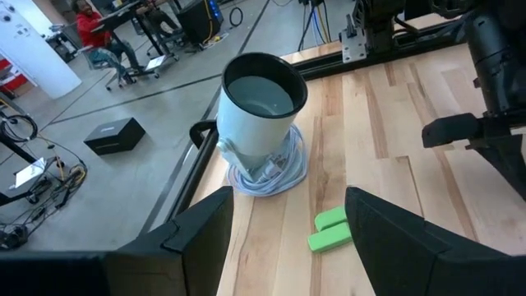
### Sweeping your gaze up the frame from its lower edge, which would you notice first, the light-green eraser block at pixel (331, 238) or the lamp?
The light-green eraser block

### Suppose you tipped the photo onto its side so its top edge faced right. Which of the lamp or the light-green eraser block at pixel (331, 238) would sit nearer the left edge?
The light-green eraser block

